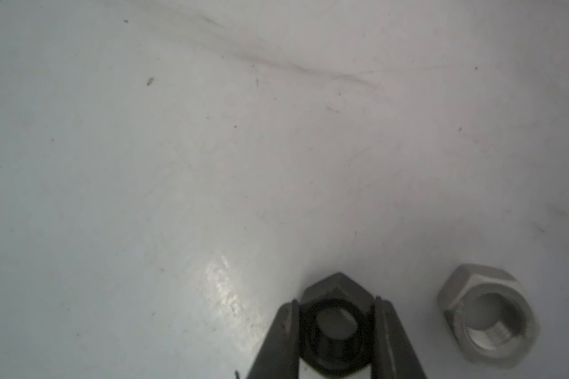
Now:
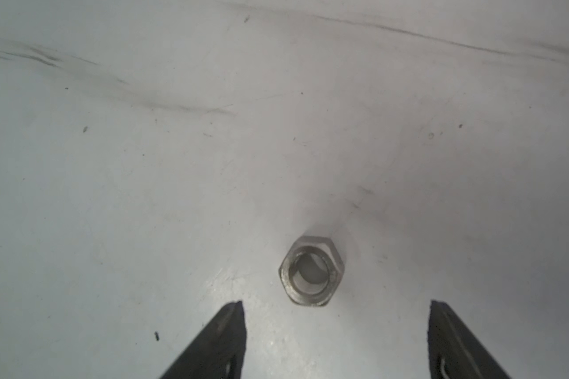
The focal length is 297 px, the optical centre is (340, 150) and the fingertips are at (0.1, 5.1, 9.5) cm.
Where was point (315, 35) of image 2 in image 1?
out of view
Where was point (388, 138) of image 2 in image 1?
out of view
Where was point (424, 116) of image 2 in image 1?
out of view
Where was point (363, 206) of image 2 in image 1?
[552, 232]
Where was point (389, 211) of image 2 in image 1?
out of view
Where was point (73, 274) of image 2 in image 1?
[118, 279]
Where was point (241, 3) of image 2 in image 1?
out of view
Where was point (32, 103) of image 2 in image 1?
[73, 37]
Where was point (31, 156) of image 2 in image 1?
[67, 110]
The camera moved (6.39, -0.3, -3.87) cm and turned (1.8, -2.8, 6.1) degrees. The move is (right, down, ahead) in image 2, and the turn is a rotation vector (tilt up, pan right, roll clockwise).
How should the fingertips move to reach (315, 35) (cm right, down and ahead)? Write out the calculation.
In image 1: out of view, so can't triangulate
Depth ≈ 13.6 cm
Right of the camera ≈ -1.1 cm
Down from the camera ≈ -4.9 cm
From the fingertips = (right, down, depth) - fingertips = (-1.1, -4.9, 13.6) - (0.1, 5.1, 9.5) = (-1.2, -10.0, 4.1) cm
Is that point where the fingertips would close? no
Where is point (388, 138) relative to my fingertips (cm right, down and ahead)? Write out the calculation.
In image 1: out of view, so can't triangulate
Depth ≈ 12.9 cm
Right of the camera = (x - centre x) * depth / focal length = (388 - 340) * 12.9 / 297 = 2.1 cm
Down from the camera = (y - centre y) * depth / focal length = (138 - 150) * 12.9 / 297 = -0.5 cm
From the fingertips = (right, down, depth) - fingertips = (2.1, -0.5, 12.9) - (0.1, 5.1, 9.5) = (2.0, -5.6, 3.4) cm
Is that point where the fingertips would close? no
